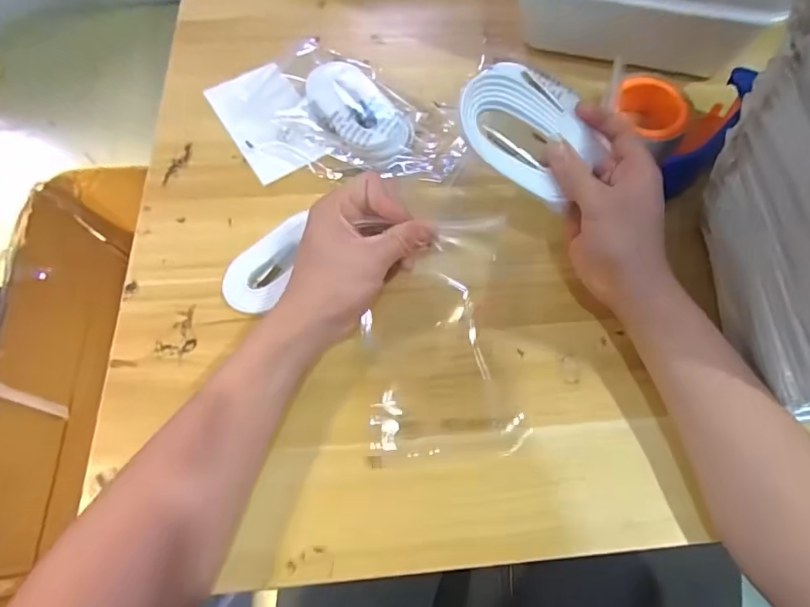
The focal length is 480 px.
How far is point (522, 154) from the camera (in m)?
0.336
